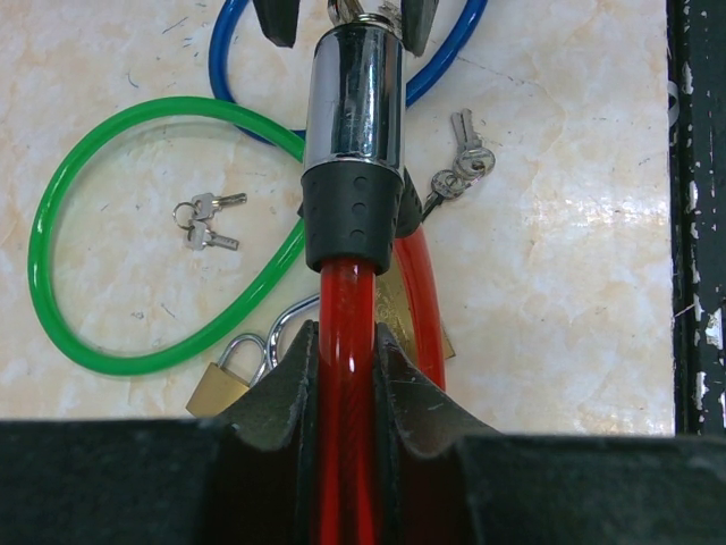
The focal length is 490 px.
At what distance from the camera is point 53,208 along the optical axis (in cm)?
35.2

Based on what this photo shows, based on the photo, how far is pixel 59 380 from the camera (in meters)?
0.331

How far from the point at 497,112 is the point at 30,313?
1.159 ft

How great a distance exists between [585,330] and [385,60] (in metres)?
0.183

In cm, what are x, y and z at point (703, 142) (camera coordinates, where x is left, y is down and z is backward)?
(-17.0, -6.5, -24.7)

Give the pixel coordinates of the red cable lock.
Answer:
(351,97)

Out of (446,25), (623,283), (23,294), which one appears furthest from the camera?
(23,294)

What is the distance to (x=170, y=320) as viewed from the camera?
0.315 meters

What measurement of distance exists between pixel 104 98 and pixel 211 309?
0.208 meters

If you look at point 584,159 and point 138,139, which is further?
point 138,139

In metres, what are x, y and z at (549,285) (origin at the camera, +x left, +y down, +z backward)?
(-0.096, 0.007, -0.254)

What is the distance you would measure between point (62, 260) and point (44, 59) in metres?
0.195

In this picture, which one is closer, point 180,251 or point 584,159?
point 584,159

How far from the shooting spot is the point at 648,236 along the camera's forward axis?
24.6 centimetres

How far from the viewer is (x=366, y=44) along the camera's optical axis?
4.58 inches

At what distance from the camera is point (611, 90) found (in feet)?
0.879

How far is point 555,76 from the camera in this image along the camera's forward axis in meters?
0.278

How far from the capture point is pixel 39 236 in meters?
0.348
